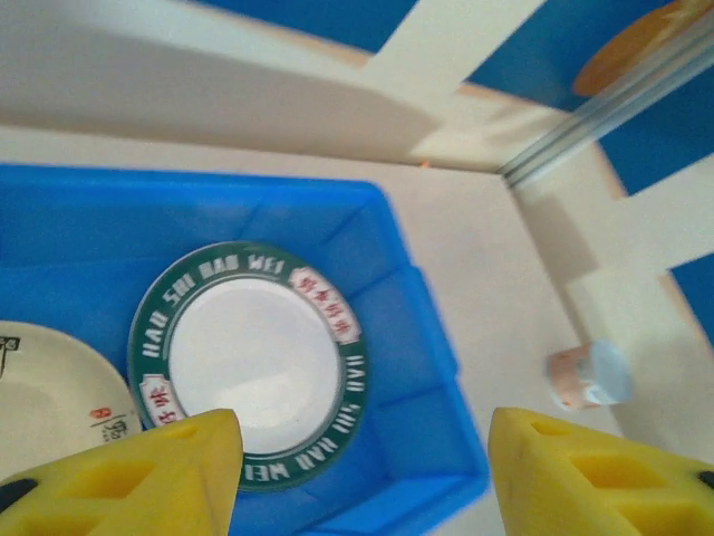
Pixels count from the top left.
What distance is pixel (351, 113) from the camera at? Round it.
Approx. 45cm.
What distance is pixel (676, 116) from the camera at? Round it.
Approx. 56cm.
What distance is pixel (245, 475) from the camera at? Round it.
Approx. 28cm.
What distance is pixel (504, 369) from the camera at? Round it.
Approx. 51cm.
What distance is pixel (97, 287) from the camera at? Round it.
Approx. 30cm.
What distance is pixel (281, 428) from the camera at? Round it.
Approx. 31cm.
